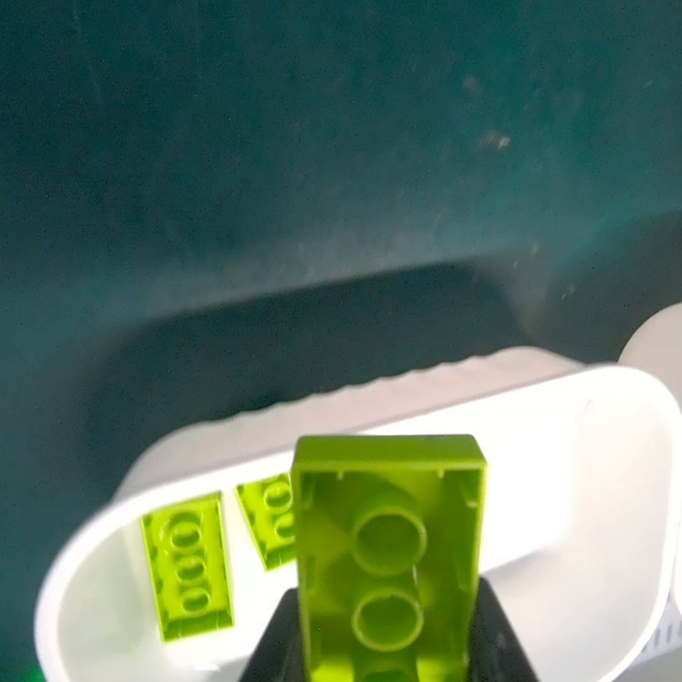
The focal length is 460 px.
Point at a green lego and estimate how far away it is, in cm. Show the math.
Location: (388, 498)
Edge pixels: (297, 571), (478, 571)
Span in pixels = 478 − 297 = 181 px
Real span ≈ 3.1 cm
Depth = focal length × real span ÷ span in pixels = 460 × 3.1 ÷ 181 = 7.9 cm
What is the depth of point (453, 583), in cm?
7.9
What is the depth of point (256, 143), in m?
0.173
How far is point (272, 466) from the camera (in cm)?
13.9
